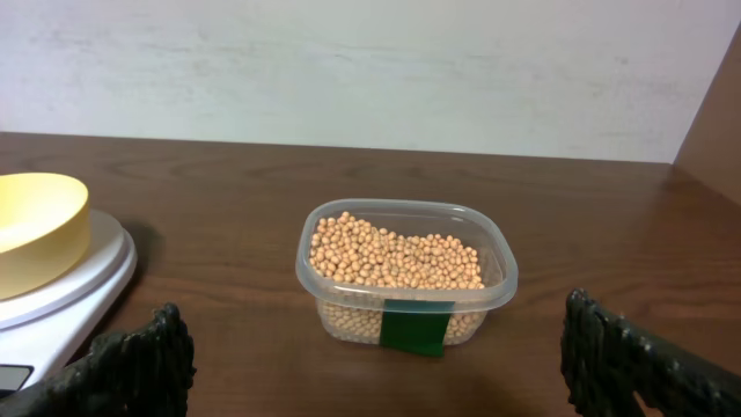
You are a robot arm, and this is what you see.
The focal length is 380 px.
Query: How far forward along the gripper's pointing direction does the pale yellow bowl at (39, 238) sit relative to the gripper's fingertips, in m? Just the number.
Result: 0.144
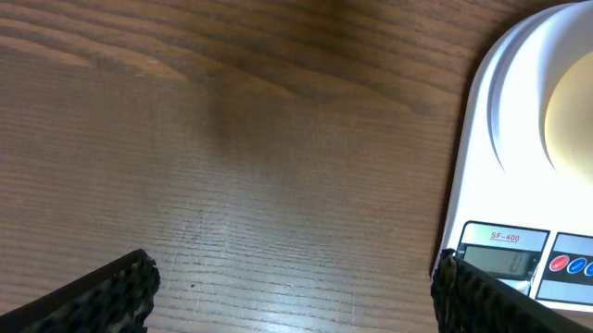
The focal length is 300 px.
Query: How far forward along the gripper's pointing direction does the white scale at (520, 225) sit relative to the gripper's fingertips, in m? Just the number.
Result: 0.103
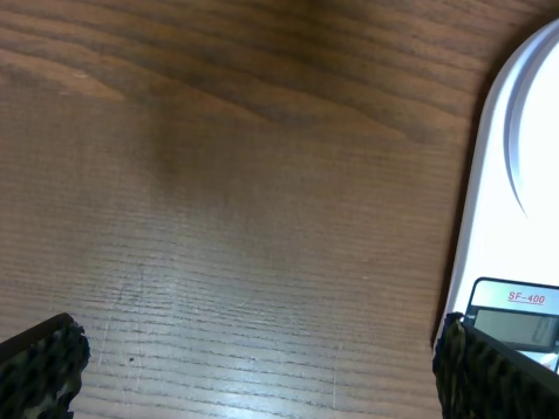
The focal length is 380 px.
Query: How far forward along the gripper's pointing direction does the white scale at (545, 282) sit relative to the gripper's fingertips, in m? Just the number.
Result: 0.103
